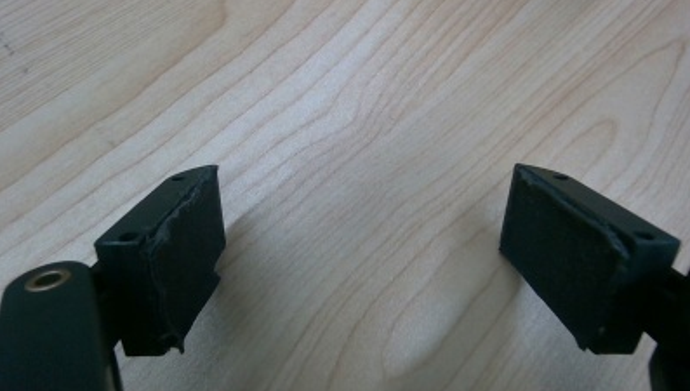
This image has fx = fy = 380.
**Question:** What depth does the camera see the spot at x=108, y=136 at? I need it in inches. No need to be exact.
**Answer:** 4

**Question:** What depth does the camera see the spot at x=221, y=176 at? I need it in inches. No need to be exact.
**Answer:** 4

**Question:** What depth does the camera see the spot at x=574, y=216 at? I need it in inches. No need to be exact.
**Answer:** 3

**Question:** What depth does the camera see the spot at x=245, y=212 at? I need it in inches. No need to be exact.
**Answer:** 4

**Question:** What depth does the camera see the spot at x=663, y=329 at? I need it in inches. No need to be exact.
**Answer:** 2

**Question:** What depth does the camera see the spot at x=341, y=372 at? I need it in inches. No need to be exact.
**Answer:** 3

